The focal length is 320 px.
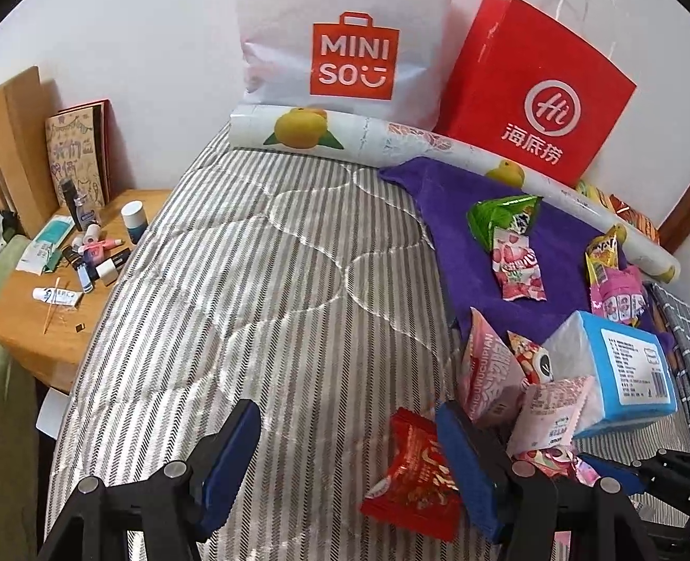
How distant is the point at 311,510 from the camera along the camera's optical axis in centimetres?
13.7

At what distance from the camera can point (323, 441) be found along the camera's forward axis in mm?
165

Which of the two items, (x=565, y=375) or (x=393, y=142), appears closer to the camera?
(x=565, y=375)

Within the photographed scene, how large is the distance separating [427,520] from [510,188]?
0.372 metres

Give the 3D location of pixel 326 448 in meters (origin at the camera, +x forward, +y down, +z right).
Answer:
(0.162, 0.094, -0.011)

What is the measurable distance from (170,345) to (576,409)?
259 millimetres

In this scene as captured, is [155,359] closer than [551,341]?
Yes

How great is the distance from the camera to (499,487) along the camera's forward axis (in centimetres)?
6.0

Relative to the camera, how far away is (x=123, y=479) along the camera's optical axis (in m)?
0.121

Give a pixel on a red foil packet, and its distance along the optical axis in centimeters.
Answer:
(415,482), 13.3 centimeters

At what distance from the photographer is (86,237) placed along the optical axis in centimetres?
41.1

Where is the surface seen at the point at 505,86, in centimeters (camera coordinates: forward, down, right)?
(30.9, -24.7, 19.4)

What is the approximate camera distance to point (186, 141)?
49.2 centimetres

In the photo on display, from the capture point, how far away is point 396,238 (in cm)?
29.2

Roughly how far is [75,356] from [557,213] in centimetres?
68.1

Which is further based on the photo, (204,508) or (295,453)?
(295,453)

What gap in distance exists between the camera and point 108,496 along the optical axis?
54 mm

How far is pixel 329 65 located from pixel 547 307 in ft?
1.112
